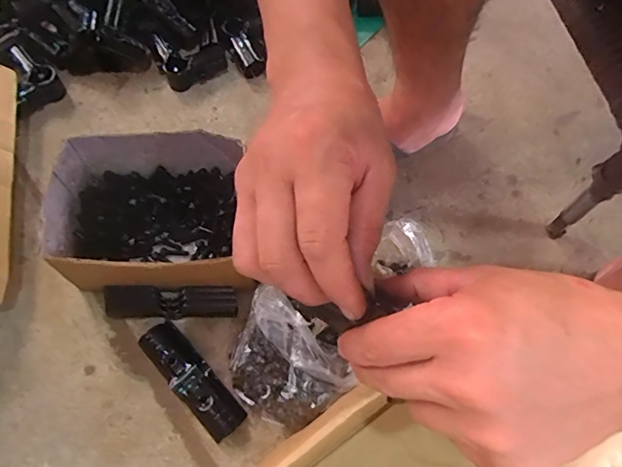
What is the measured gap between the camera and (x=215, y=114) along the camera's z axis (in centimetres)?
60.6

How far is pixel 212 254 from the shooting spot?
1.691ft

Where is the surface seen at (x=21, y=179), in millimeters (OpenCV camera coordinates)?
(-348, -65, 552)

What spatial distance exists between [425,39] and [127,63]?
42.1 cm

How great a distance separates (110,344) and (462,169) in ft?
1.515

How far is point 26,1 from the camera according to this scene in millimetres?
603

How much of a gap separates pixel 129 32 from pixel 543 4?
24.19 inches

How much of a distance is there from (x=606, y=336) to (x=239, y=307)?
361 mm

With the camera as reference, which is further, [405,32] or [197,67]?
[197,67]

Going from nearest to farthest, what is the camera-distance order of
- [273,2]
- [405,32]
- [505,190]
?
[273,2] → [405,32] → [505,190]

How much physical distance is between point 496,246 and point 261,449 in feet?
1.121

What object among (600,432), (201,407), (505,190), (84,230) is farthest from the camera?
(505,190)

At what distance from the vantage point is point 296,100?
0.238 metres

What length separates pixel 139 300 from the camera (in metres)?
0.486

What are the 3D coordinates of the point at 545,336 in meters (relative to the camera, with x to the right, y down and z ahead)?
(0.097, 0.042, 0.190)

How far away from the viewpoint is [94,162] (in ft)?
1.705

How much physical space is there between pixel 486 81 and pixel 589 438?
551 mm

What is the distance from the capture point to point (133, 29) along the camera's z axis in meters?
0.617

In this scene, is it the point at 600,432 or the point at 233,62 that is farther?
the point at 233,62

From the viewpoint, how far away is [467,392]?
0.189 meters

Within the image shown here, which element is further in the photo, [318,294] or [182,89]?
[182,89]

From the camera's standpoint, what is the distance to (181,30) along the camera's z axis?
24.76 inches

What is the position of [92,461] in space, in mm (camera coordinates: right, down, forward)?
(-210, 220, 442)
